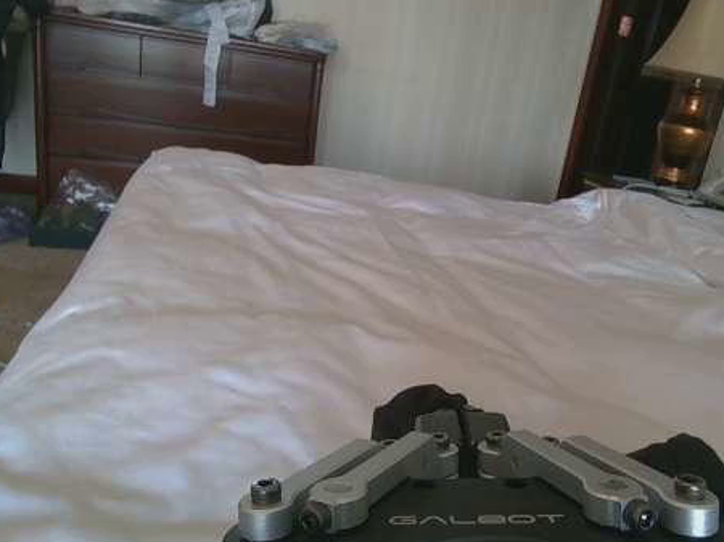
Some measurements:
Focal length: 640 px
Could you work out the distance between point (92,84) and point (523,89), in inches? 88.1 inches.
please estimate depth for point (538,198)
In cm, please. 384.0 centimetres.
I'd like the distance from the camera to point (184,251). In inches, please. 34.0 inches.
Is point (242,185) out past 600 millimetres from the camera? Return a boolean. True
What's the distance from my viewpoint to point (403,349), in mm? 649 millimetres.
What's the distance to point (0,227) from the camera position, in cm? 260.2 centimetres.
